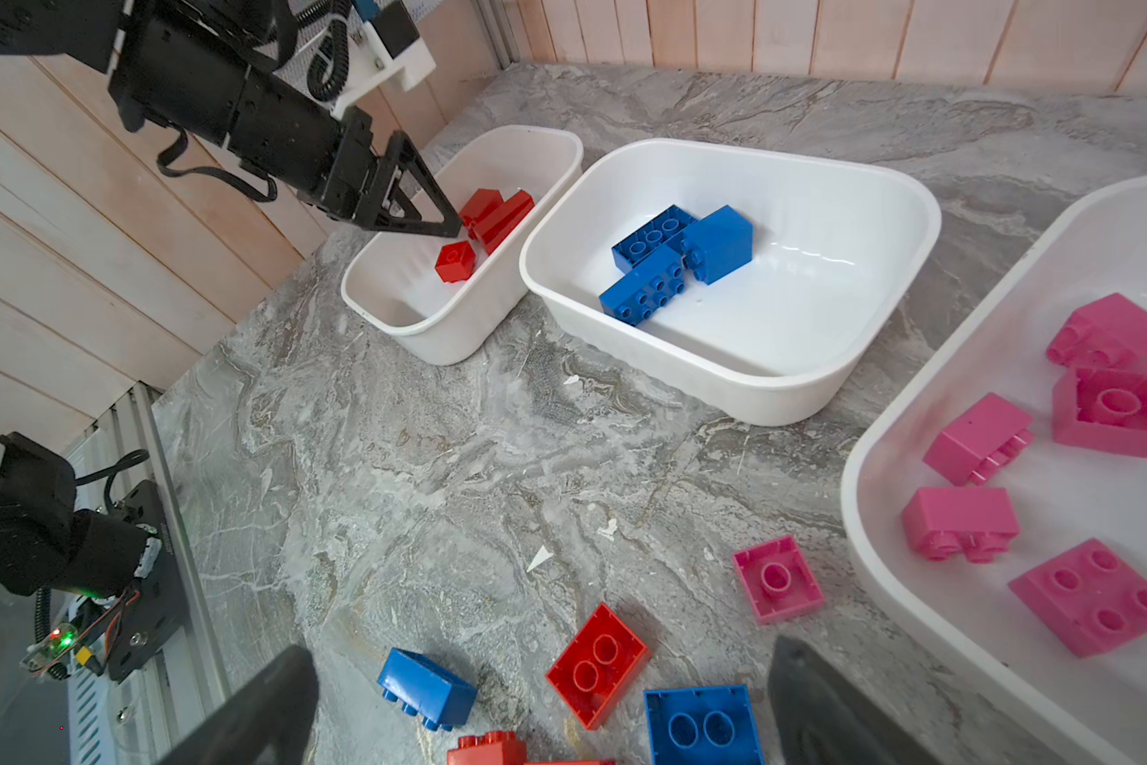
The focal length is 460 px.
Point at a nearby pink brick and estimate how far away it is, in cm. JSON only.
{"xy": [776, 579], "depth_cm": 23.5}
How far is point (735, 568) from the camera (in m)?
0.241
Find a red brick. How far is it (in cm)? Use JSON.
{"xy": [597, 666], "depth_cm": 24.1}
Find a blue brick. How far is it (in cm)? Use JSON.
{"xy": [704, 731], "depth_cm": 21.5}
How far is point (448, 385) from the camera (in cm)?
41.5
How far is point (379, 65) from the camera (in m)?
0.343
